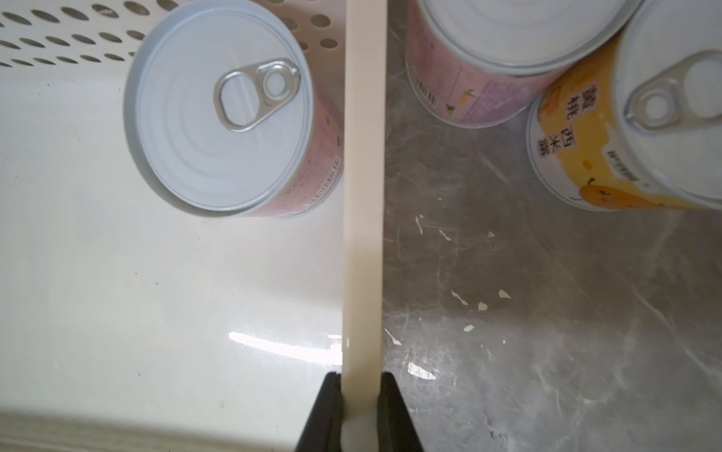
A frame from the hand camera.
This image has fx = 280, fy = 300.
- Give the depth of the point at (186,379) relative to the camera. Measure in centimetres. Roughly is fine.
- 18 cm.
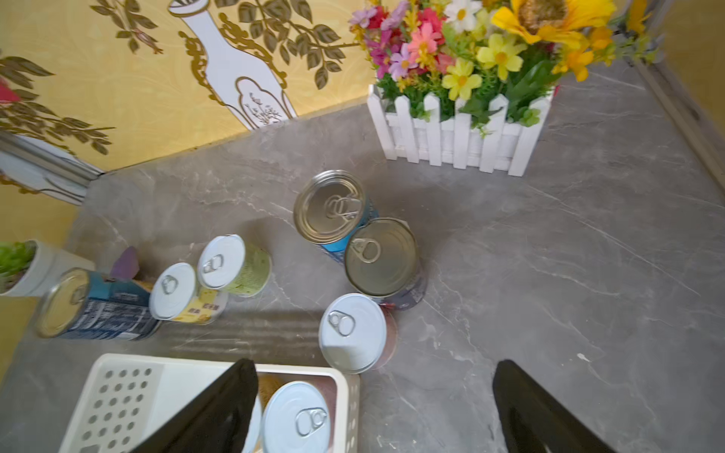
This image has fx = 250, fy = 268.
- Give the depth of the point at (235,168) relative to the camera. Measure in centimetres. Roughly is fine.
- 52 cm.
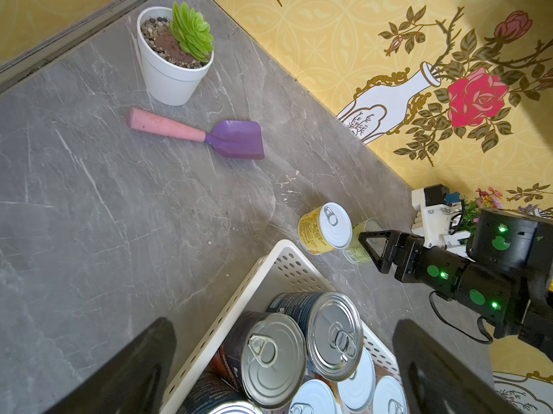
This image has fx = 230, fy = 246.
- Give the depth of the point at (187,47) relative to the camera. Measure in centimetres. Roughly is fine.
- 29 cm.
